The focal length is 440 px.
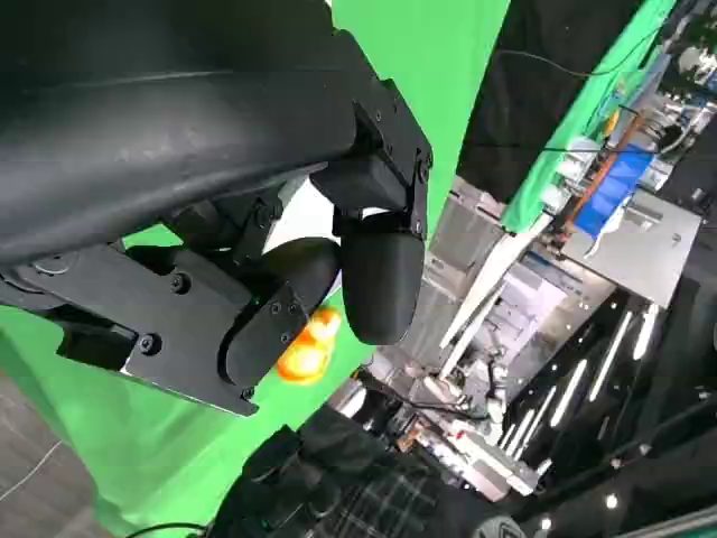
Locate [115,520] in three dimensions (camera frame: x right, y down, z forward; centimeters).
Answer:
(-28.6, 28.9, 50.1)

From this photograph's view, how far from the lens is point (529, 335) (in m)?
5.26

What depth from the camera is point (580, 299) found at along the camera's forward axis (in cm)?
516.2

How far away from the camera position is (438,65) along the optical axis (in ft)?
1.46

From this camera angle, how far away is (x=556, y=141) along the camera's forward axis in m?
1.01

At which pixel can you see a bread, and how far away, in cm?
[305, 351], 51.6 cm

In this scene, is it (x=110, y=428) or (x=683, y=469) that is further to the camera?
(x=683, y=469)

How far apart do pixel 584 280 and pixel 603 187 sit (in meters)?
4.54

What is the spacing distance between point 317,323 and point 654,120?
1.28m

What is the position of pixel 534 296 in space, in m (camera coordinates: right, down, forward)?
(2.023, 0.306, 5.237)

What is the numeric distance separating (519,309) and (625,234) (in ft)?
12.88

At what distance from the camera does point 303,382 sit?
54.4cm

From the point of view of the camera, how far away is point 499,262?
159.1cm

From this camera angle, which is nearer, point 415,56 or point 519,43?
point 415,56

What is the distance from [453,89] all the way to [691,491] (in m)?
3.58

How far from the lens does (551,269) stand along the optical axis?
525.3 cm

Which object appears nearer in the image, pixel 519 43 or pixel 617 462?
pixel 519 43

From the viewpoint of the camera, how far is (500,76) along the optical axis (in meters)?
1.00
